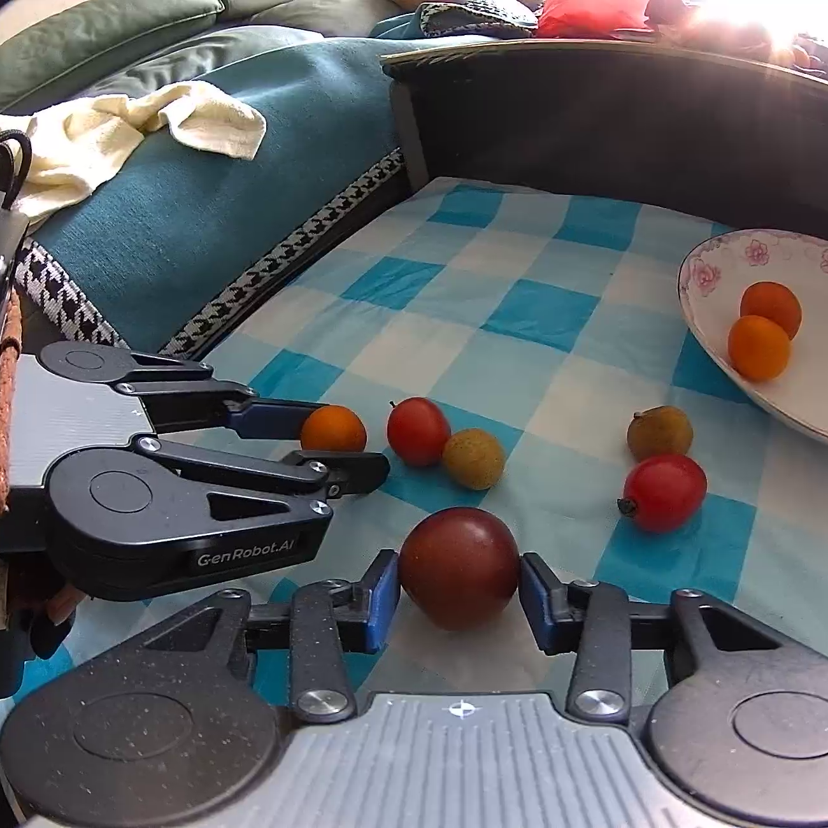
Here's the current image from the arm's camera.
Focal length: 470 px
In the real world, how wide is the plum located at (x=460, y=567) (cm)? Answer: About 3.5 cm across.
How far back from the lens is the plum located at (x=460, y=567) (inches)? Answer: It's roughly 4.9 in from the lens.
